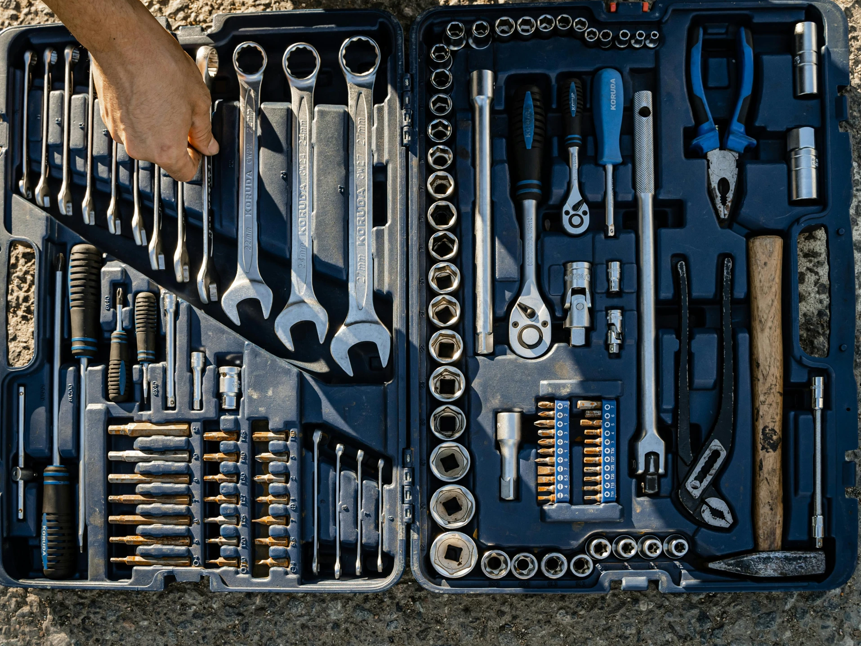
Guess the length of the blue handled pliers. Use inches. Just the number. Answer: 6.3
Quick question, how long is the wrench with 24mm marking at pixel (362, 220) (inches)? Just the number. Answer: 11.2
What length does the hammer have (inches)? Just the number. Answer: 11.0
What is the real-world size of the black handled screwdriver at pixel (55, 472) at its longest (inches)? Just the number. Answer: 10.8
